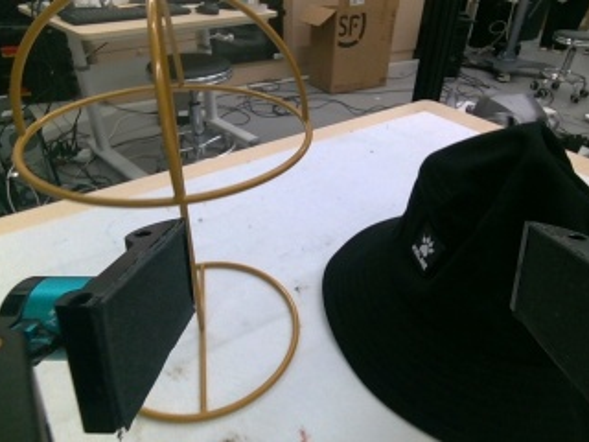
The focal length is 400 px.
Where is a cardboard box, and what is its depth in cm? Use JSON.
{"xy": [352, 32], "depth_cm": 259.3}
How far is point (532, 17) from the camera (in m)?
3.448
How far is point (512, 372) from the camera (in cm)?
27.5
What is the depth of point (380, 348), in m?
0.303
